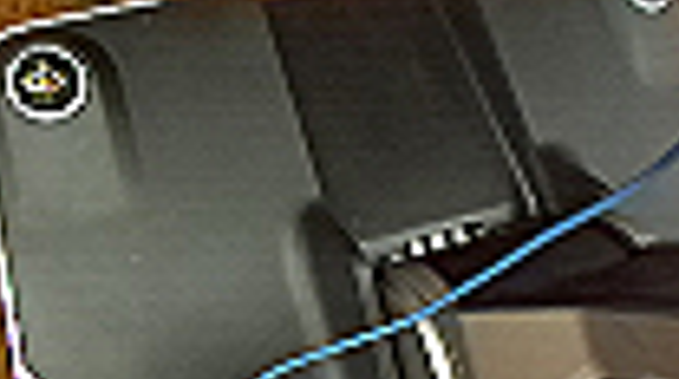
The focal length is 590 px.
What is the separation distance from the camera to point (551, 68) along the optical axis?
53.0 centimetres

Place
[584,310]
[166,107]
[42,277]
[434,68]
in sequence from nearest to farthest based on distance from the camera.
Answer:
1. [584,310]
2. [42,277]
3. [166,107]
4. [434,68]

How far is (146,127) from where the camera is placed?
41.7 centimetres

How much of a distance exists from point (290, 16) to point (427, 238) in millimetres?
226

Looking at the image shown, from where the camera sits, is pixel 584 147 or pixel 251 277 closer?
pixel 251 277

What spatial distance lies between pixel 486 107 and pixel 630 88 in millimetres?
130

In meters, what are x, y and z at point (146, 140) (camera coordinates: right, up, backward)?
(-0.139, 0.035, -0.414)

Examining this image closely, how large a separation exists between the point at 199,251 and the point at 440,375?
0.18 meters

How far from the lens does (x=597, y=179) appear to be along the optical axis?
51.0 centimetres

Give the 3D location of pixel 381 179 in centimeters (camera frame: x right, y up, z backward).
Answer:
(3.3, 0.8, -48.2)

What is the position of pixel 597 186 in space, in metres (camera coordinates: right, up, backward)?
(0.207, 0.003, -0.504)

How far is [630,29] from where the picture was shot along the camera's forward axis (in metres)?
0.56

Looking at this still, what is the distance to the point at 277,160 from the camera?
43.4 cm

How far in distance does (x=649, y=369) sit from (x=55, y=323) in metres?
0.33

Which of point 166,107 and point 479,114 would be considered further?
point 479,114

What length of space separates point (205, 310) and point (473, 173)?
0.819 feet

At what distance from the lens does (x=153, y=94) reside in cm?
42.4

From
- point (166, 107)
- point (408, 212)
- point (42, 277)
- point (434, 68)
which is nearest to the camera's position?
point (42, 277)

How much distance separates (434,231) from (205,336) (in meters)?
0.20

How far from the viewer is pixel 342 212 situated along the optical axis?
46.3 centimetres

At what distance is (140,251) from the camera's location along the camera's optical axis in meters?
0.39

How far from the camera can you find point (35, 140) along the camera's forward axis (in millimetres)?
391
